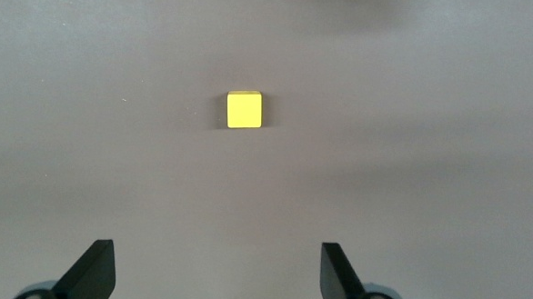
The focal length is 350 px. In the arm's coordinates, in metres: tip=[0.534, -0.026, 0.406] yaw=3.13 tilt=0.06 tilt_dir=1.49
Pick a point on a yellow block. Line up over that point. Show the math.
Yellow block: pixel (245, 111)
Spot straight below the gripper: (235, 121)
Gap right in the image: about 0.015 m
Gap up in the image: about 0.016 m
Image right, in the arm's axes = (cos(yaw), sin(yaw)) = (cos(3.13), sin(3.13)) = (-1.000, 0.012)
Image up, in the arm's axes = (-sin(yaw), cos(yaw)) = (-0.012, -1.000)
Move = gap right * image right + gap up * image up = 0.015 * (-1.000, 0.012) + 0.016 * (-0.012, -1.000) = (-0.015, -0.016) m
Target = tip + move = (0.534, -0.026) + (-0.015, -0.016) = (0.519, -0.042) m
Distance to move = sqrt((-0.015)^2 + (-0.016)^2) = 0.022 m
Lined up before moving (within 0.02 m)? 0.022 >= 0.02, so no
